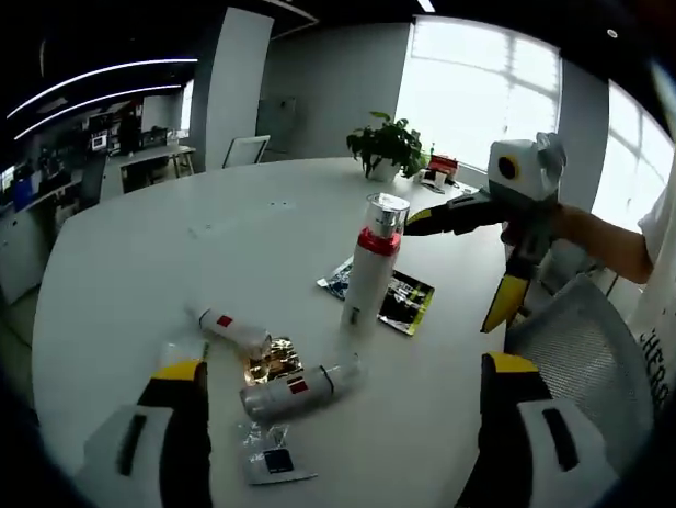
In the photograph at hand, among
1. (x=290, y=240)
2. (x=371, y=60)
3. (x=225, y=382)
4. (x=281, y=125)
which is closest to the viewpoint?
(x=225, y=382)

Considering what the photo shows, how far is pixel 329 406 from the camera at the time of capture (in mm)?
188

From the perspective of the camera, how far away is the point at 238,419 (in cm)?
15.8

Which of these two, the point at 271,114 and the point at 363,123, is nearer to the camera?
the point at 363,123

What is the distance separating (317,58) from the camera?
2349 millimetres

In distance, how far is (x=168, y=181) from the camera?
75.8 cm

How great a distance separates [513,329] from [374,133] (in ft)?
3.090

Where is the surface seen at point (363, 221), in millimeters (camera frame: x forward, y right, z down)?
(585, 64, -84)

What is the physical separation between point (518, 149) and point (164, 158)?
137.95 inches

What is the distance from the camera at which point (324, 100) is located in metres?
2.554

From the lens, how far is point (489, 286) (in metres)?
0.395

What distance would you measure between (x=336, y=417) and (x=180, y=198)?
0.741 m

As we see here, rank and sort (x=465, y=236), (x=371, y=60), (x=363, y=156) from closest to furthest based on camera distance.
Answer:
(x=465, y=236) → (x=363, y=156) → (x=371, y=60)

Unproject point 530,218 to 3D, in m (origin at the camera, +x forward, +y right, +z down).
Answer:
(0.160, 0.183, -0.033)

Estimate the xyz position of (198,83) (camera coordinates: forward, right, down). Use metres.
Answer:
(1.886, -1.757, -2.104)

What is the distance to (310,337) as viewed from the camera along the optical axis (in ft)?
0.857

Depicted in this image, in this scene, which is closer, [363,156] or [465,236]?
[465,236]

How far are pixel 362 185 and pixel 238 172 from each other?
1.817ft

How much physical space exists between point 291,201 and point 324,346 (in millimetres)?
491

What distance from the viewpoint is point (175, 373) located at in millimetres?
75

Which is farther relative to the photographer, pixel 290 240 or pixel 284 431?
pixel 290 240

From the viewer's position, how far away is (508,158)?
156 mm

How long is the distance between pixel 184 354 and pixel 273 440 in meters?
0.138
